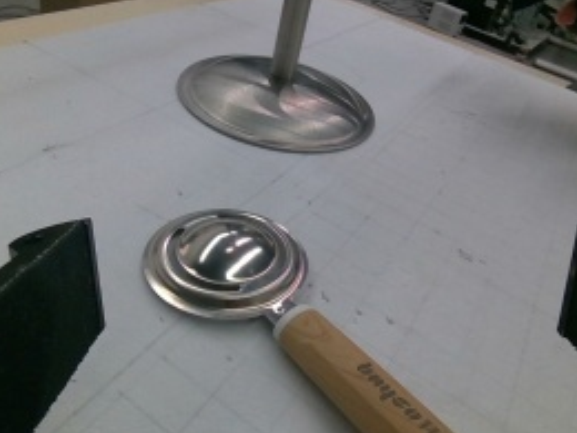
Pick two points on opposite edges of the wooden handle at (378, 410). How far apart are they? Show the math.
True size ≈ 2.0 cm
Endpoints: (360, 431), (400, 387)
Apparent size = √((400 − 360)² + (431 − 387)²) = 59 px
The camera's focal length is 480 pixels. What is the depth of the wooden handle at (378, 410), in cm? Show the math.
Depth = focal length × true size / apparent size = 480 × 2.0 / 59 = 16.3 cm
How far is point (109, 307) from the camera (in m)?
0.193
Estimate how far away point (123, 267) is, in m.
0.210
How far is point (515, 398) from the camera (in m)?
0.197
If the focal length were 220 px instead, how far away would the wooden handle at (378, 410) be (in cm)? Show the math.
Depth = focal length × true size / apparent size = 220 × 2.0 / 59 = 7.5 cm
